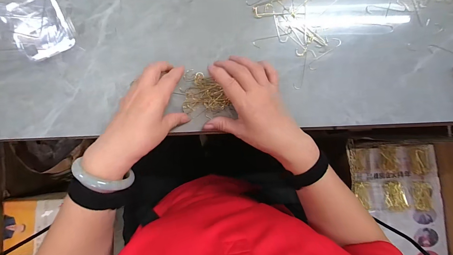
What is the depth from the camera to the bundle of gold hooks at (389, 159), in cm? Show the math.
Edges: (387, 146), (390, 172)
Actual size across the line of sight: about 6.7 cm
Size in pixels = sqrt((390 - 387)^2 + (172 - 146)^2) = 26 px
Focal length: about 240 px
Depth = focal length * actual size / size in pixels = 240 * 6.7 / 26 = 61.8 cm
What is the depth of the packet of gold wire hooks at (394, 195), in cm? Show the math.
Edges: (396, 180), (396, 211)
Actual size across the line of sight: about 7.6 cm
Size in pixels = 211 - 180 = 31 px
Depth = focal length * actual size / size in pixels = 240 * 7.6 / 31 = 58.8 cm
